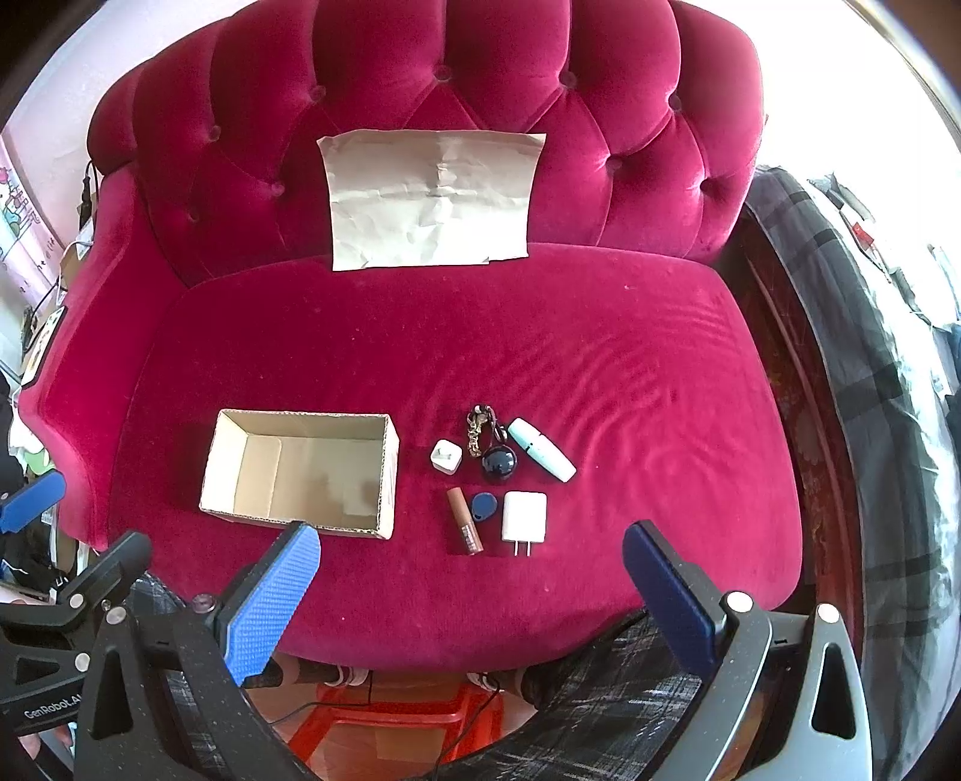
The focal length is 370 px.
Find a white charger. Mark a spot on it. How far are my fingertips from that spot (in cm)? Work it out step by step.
Where the fingertips would meet: at (477, 518), depth ~ 12.9 cm
White charger: at (525, 508), depth ~ 36.8 cm
Ahead = object depth - fingertip depth = 36.8 - 12.9 = 23.9 cm
Right of the fingertips ~ 5.1 cm
Down from the fingertips ~ 5.7 cm
Total distance = sqrt(ahead**2 + right**2 + down**2) = sqrt(23.9**2 + 5.1**2 + 5.7**2) = 25.1 cm
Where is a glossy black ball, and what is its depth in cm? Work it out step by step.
Pixel: (498, 462)
Edge pixels: (482, 469), (516, 456)
Apparent size = sqrt((516 - 482)**2 + (469 - 456)**2) = 36 px
Actual size ~ 3.8 cm
Distance from the camera = focal length * actual size / apparent size = 370 * 3.8 / 36 = 39.1 cm
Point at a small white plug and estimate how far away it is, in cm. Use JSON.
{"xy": [448, 454], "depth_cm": 38.2}
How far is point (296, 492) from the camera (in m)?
0.386
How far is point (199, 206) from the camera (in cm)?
43.5
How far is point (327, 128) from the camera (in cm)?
38.0
